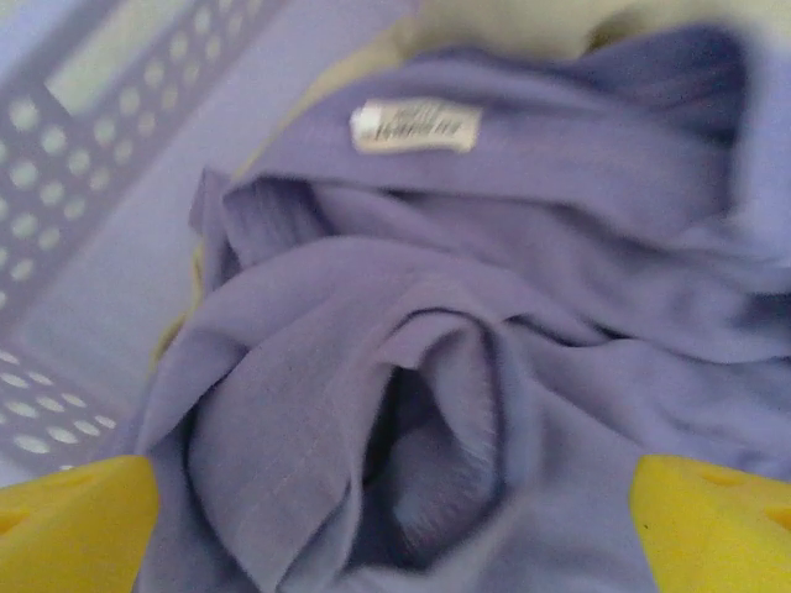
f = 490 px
Please tell me the depth of the cloth at (438, 351) as seen from the camera.
=> It's about 4.1 inches away.
Guess the length of the white label.
=> Somewhere around 1.7 inches.
Camera distance of the white label?
=> It's roughly 6.5 inches from the lens.
